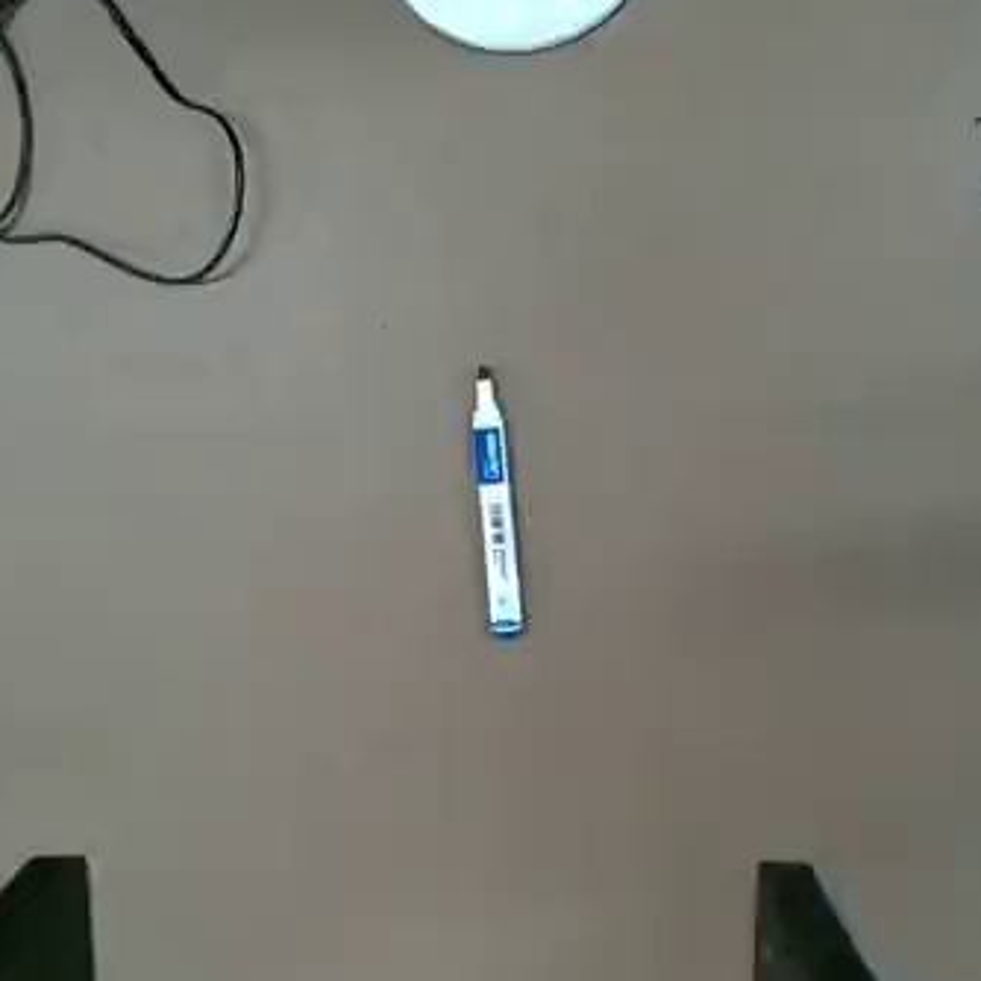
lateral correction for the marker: 2 millimetres to the right
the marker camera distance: 572 millimetres
